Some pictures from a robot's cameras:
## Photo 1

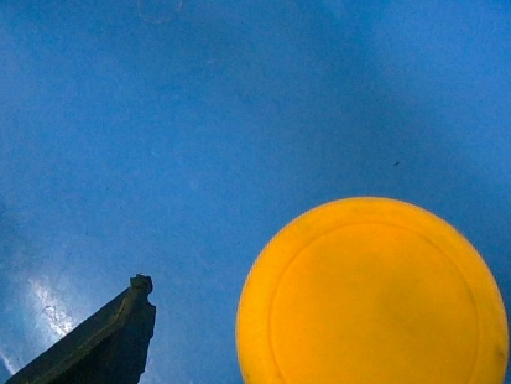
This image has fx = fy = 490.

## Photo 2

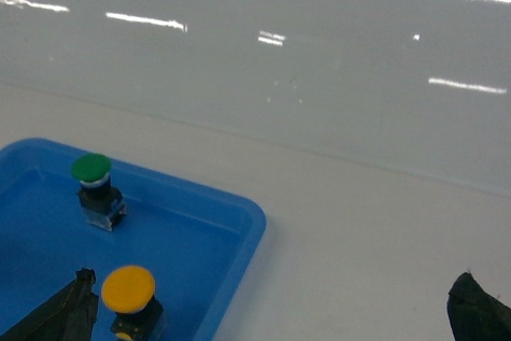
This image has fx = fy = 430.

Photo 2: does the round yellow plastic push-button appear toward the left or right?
left
